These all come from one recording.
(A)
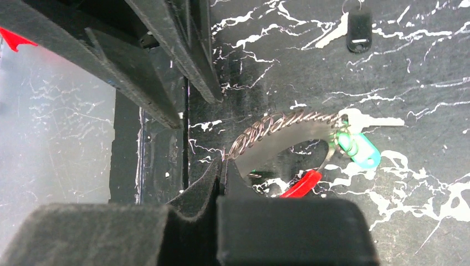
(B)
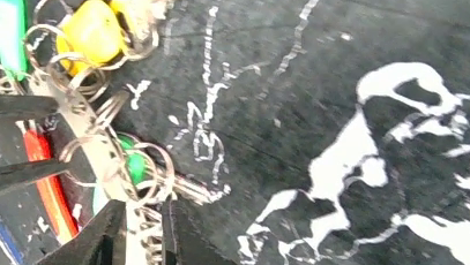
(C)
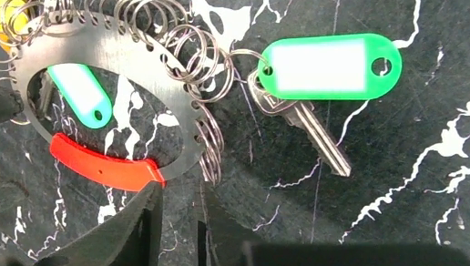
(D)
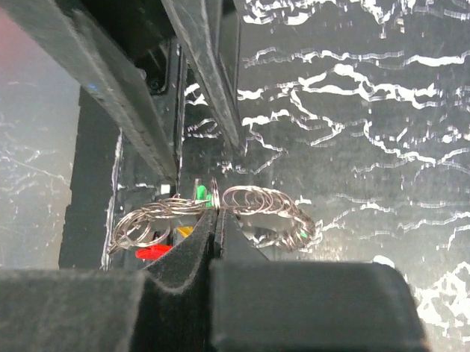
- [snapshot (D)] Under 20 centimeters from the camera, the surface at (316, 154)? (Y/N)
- N
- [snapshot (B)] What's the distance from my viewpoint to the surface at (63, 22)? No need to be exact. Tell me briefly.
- 20 centimeters from the camera.
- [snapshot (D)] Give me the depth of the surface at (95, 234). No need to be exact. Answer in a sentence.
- I'd estimate 35 centimeters.
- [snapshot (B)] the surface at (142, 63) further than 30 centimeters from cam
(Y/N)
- N
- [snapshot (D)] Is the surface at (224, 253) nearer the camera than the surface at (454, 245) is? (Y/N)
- Y
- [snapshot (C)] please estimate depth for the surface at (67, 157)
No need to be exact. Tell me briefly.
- Estimated at 22 centimeters.
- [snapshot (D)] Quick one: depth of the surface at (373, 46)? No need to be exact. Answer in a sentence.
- It's 37 centimeters away.
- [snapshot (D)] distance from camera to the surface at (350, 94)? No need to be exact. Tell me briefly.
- About 36 centimeters.
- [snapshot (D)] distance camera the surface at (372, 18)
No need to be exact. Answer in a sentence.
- It's 38 centimeters away.
